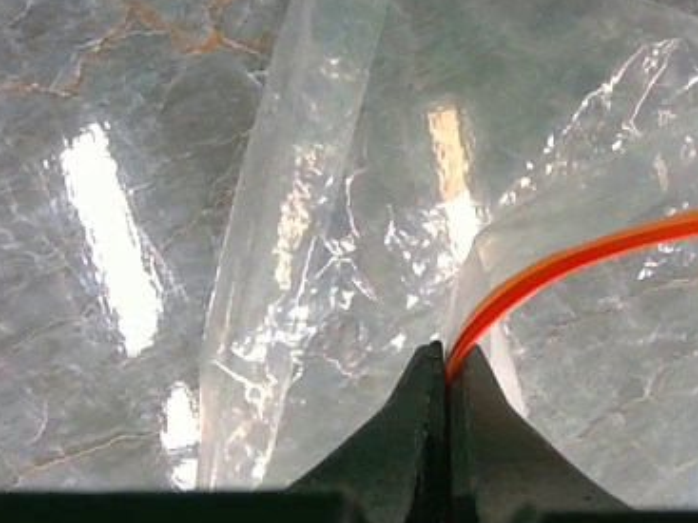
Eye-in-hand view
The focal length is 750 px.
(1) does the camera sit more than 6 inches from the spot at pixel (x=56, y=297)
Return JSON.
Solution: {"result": true}
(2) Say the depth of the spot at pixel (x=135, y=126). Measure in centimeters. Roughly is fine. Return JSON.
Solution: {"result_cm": 27}
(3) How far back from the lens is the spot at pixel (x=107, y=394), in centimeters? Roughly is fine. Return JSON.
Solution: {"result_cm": 29}
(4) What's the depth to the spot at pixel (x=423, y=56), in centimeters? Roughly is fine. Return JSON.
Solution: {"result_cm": 27}
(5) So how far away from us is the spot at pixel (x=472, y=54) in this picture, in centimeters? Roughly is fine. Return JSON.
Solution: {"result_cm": 27}
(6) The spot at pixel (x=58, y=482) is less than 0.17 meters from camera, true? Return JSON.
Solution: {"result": false}
